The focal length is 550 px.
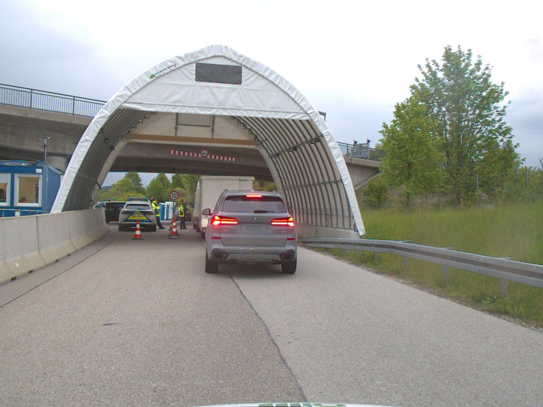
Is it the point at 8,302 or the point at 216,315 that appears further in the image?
the point at 8,302

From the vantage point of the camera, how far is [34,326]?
265 inches

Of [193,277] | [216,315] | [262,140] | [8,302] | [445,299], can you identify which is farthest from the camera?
[262,140]

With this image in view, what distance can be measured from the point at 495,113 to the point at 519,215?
24.5 meters

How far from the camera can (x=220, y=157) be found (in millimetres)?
43220

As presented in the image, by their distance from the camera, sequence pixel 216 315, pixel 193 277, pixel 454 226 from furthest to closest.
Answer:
pixel 454 226
pixel 193 277
pixel 216 315

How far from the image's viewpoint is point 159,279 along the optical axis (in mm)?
10583

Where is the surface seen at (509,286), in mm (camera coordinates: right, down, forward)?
(3924, 1304, 9009)

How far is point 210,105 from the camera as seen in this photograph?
18.9m

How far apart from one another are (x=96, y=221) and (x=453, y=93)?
74.2 ft

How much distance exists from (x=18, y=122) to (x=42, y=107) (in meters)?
1.87

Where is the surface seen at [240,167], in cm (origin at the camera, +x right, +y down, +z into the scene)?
(-286, -317, 5085)

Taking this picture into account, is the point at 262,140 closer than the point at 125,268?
No

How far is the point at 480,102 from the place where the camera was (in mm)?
34645

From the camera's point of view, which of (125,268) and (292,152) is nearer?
(125,268)

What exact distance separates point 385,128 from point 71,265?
70.8 feet

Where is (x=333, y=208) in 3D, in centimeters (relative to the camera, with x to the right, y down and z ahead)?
(256, 19, 2279)

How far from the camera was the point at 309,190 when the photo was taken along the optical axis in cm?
2549

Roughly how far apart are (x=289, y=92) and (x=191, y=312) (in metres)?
13.2

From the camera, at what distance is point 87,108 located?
34404 mm

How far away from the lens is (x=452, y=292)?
9.75 meters

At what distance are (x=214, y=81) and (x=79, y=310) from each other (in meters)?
12.5

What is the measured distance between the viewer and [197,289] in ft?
30.8
